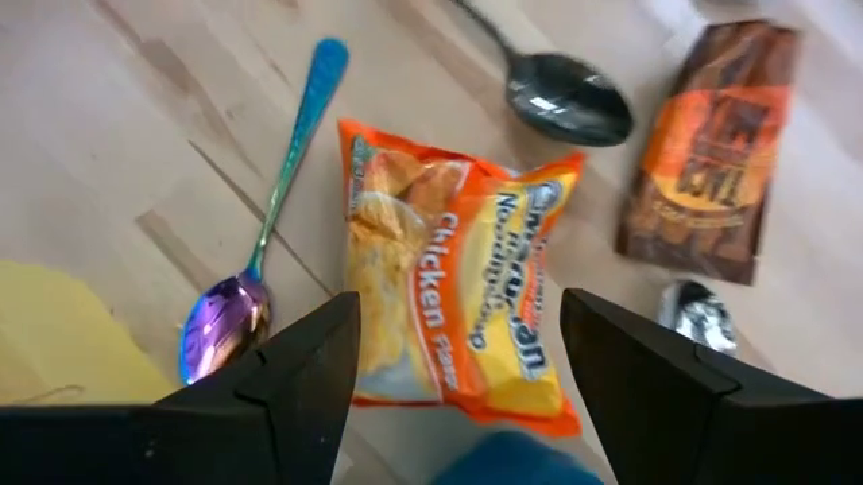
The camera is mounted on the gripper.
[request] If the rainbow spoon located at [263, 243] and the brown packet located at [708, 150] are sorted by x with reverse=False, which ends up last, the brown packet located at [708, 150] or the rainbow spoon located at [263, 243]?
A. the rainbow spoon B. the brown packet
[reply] B.
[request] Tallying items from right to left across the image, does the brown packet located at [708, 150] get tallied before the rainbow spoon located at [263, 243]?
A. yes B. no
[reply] A.
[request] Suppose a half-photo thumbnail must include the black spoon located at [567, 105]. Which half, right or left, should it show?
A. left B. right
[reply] B.
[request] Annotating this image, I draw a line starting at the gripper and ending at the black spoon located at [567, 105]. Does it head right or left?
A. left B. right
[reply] B.
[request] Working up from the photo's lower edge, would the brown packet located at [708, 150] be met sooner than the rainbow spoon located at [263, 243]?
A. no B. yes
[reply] A.
